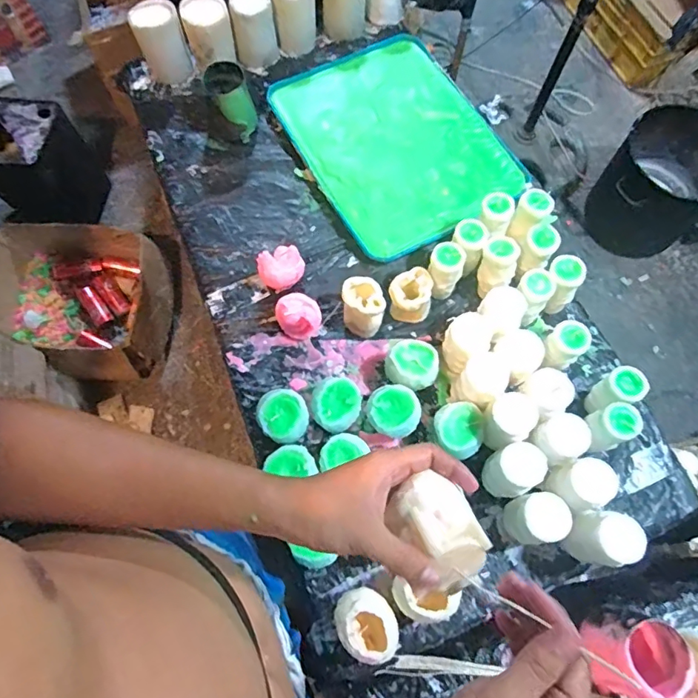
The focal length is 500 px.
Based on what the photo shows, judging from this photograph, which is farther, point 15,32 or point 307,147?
point 15,32

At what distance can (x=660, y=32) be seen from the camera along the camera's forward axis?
1762mm

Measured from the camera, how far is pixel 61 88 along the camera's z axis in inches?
70.14

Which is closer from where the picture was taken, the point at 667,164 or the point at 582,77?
the point at 667,164

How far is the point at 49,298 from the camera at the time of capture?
1.433 m

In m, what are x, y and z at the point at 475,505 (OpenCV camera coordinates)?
(0.182, 0.226, 0.714)

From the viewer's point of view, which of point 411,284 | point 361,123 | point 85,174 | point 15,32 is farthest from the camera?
point 15,32

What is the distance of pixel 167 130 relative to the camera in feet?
3.006

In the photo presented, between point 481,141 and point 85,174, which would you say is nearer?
point 481,141

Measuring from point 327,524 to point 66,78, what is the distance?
6.802 ft

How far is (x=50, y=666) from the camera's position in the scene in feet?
0.726

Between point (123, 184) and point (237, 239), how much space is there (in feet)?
3.295

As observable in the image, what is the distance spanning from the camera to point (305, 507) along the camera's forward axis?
1.181ft

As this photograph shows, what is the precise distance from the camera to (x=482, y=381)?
2.276 ft

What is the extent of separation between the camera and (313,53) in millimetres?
1013

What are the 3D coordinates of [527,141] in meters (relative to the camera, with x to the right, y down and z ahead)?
(0.602, -0.699, 1.667)

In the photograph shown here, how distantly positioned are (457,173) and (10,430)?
31.41 inches

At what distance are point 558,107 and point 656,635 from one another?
174.8 centimetres

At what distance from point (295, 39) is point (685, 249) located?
1.393m

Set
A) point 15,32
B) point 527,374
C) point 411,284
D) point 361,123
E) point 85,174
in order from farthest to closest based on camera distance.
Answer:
point 15,32
point 85,174
point 361,123
point 411,284
point 527,374

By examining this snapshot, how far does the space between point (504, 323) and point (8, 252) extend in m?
1.372

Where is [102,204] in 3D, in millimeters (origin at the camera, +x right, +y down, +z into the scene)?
(-827, -484, 1663)

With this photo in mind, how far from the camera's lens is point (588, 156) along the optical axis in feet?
5.609
